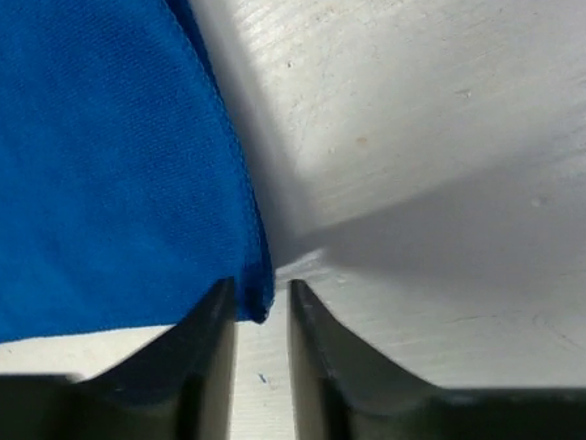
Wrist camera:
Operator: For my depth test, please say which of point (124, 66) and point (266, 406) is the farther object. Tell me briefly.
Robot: Between point (266, 406) and point (124, 66), the one that lies farther from the camera is point (266, 406).
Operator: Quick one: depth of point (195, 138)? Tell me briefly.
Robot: Measured from the camera, point (195, 138) is 6.2 inches away.
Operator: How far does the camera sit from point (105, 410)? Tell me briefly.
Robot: The distance between the lens and point (105, 410) is 1.7 inches.
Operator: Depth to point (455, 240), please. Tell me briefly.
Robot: The distance from the camera to point (455, 240) is 5.5 inches.
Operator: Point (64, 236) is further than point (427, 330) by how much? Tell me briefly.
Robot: Compared with point (427, 330), point (64, 236) is farther from the lens by 1.8 inches.
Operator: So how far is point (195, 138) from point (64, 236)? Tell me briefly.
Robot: Measured in 3D, the distance from point (195, 138) to point (64, 236) is 3.2 inches.
